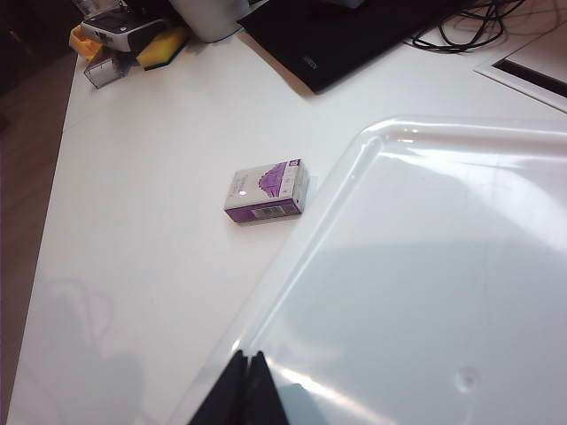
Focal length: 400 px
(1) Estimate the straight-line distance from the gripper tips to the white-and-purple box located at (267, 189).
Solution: about 29.3 cm
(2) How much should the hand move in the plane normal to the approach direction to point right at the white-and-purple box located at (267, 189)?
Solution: left 1.7 cm, down 10.1 cm
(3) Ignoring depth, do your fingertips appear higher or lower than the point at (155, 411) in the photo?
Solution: higher
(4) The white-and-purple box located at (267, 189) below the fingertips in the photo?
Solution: no
